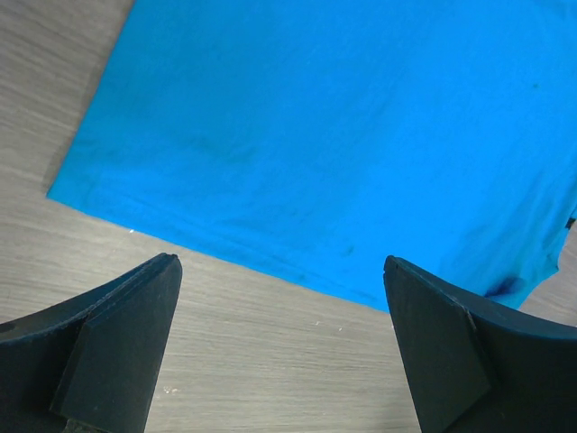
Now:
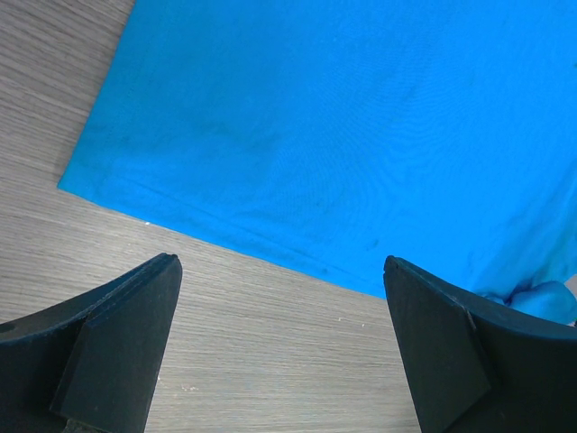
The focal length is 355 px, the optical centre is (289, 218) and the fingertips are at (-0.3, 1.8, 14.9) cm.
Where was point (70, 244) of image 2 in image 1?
[57, 251]
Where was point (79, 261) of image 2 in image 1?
[66, 266]
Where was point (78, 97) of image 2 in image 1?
[68, 114]
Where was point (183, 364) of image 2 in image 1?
[165, 367]
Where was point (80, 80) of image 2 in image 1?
[70, 99]
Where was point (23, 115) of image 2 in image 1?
[16, 131]
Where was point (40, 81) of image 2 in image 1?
[32, 100]
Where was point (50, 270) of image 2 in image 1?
[38, 275]
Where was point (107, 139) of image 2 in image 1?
[94, 153]
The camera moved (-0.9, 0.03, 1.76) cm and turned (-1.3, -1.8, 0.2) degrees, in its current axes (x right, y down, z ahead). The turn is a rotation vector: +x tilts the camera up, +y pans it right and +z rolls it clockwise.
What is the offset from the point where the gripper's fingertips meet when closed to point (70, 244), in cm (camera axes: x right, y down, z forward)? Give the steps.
Match in image 1: (57, 251)
Lens distortion: small
Corrected for the turn = (57, 251) rotated by (1.3, 1.8, -0.2) degrees = (73, 243)
Disparity in x = 73 - 70 = 3 px, too small to triangulate
Estimated depth ~ 21.6 cm
Right of the camera ~ -13.5 cm
Down from the camera ~ 1.6 cm
From the fingertips = (right, down, depth) - fingertips = (-13.5, 1.6, 21.6) - (-0.3, 1.8, 14.9) = (-13.2, -0.2, 6.7) cm
Between the fingers? no
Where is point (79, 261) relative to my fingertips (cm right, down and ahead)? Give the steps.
Match in image 1: (66, 266)
Lens distortion: small
Corrected for the turn = (66, 266) rotated by (1.3, 1.8, -0.2) degrees = (82, 258)
Disparity in x = 82 - 79 = 3 px, too small to triangulate
Estimated depth ~ 22.2 cm
Right of the camera ~ -13.3 cm
Down from the camera ~ 2.7 cm
From the fingertips = (right, down, depth) - fingertips = (-13.3, 2.7, 22.2) - (-0.3, 1.8, 14.9) = (-13.0, 0.9, 7.3) cm
Between the fingers? no
